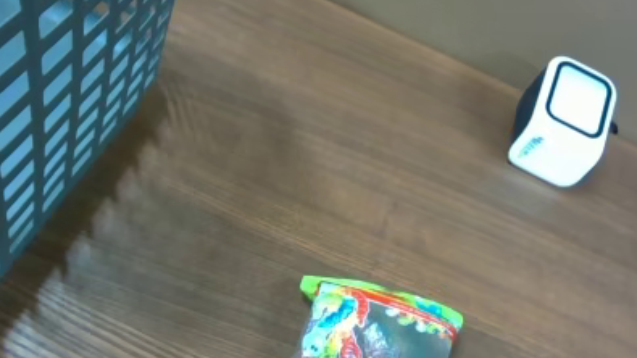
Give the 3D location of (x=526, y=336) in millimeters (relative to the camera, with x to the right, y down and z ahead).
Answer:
(191, 145, 480)

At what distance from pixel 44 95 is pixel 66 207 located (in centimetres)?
16.2

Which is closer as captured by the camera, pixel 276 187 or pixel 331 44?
pixel 276 187

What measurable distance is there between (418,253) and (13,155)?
350 millimetres

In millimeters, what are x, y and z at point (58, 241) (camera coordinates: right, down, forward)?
(-200, 48, 394)

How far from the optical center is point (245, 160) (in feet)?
1.64

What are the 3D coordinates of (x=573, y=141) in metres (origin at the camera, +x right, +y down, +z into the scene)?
(0.278, -0.041, 0.584)

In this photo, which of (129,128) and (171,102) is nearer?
(129,128)

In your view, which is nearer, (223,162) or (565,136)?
(223,162)

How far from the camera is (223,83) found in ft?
1.82

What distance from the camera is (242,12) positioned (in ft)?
2.09

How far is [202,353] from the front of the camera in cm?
37.7

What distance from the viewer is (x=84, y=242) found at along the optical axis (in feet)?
1.31

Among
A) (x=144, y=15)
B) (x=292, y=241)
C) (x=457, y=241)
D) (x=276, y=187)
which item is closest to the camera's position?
(x=144, y=15)

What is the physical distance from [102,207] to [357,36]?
0.40 metres

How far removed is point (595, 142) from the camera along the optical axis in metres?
0.59

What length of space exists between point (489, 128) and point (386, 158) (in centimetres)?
16.9

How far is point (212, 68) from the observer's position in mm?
561

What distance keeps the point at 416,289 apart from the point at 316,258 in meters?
0.10

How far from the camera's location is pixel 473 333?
464 mm

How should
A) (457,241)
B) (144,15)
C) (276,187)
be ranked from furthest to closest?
(457,241) → (276,187) → (144,15)

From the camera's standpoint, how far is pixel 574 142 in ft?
1.91

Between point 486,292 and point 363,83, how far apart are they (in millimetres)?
278
